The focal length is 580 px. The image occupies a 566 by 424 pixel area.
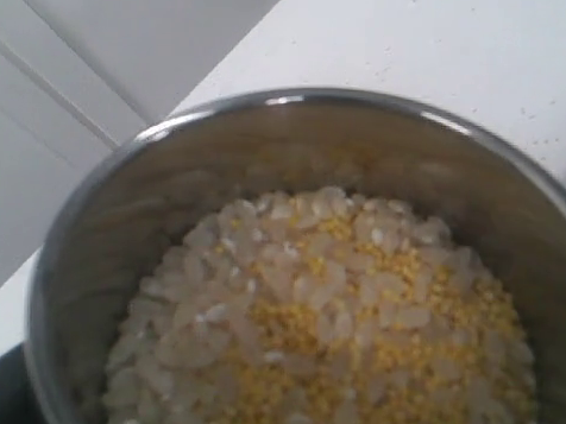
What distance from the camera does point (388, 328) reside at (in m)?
0.091

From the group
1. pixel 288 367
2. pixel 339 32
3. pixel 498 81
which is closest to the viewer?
pixel 288 367

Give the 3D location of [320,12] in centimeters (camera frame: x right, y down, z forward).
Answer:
(2.8, -15.0, 43.0)

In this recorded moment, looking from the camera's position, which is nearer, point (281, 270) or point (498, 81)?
point (281, 270)

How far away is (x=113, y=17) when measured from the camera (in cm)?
81.8

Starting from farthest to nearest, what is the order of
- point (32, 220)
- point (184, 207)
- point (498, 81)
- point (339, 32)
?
point (32, 220), point (339, 32), point (498, 81), point (184, 207)

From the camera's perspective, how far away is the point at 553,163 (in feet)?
0.955

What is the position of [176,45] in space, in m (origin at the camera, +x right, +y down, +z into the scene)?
(-0.166, -0.260, 0.903)

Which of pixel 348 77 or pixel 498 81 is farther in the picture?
pixel 348 77

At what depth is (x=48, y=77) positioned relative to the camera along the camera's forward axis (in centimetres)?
80.2

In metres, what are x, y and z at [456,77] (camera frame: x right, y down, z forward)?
(0.105, -0.081, 0.346)

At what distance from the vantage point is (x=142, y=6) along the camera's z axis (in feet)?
2.748

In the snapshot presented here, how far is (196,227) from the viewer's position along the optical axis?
0.376 ft

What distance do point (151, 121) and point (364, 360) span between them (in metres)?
0.901

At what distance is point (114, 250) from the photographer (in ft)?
0.332

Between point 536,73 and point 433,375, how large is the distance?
11.34 inches

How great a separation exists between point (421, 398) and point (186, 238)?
0.055 meters

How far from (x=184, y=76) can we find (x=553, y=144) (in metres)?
0.734

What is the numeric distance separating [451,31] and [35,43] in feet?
1.977

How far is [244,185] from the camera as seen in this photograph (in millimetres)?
116

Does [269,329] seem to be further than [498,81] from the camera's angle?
No

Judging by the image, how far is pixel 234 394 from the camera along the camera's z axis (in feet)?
0.259
